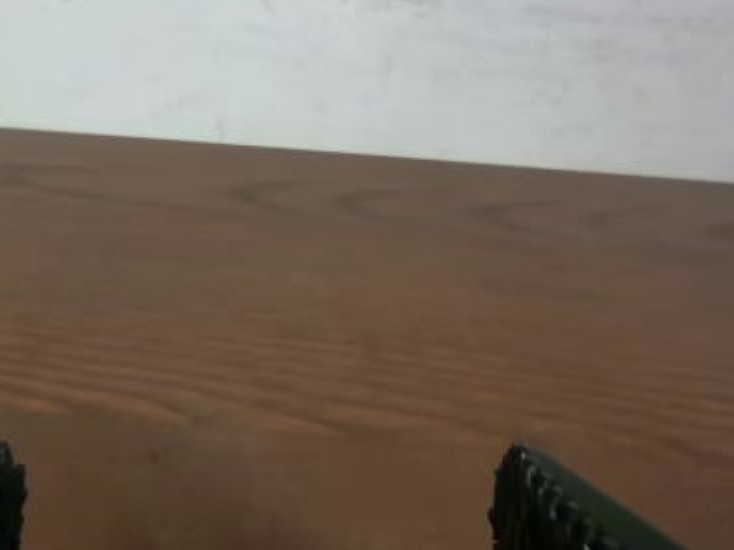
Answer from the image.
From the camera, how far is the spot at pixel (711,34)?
0.590 m
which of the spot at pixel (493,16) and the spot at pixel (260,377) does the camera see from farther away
The spot at pixel (493,16)
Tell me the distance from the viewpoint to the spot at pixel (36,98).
0.537 m
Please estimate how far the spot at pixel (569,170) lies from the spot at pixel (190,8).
0.375 m
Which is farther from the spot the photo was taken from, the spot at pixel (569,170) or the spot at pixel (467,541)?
The spot at pixel (569,170)
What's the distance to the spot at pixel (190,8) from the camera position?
0.514 m
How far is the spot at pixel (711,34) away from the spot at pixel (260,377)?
0.497 m
